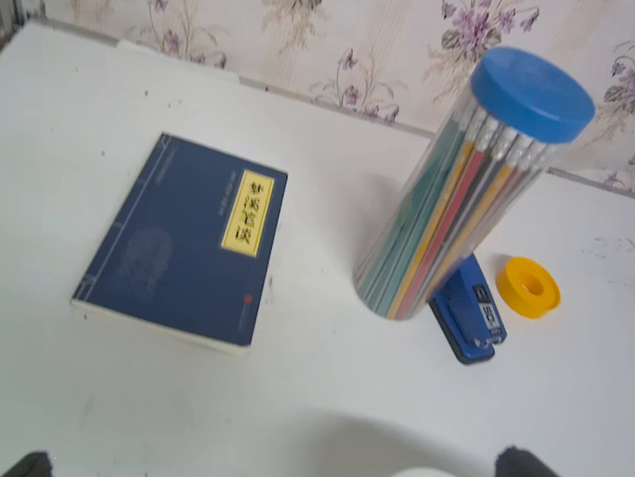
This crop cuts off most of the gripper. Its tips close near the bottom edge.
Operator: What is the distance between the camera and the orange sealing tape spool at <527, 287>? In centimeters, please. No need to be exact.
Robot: about 43 centimeters
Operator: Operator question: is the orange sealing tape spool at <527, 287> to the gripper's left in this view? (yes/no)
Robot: no
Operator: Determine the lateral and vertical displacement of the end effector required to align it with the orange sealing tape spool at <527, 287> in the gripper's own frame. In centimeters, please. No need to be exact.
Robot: 24 centimeters to the right, 16 centimeters down
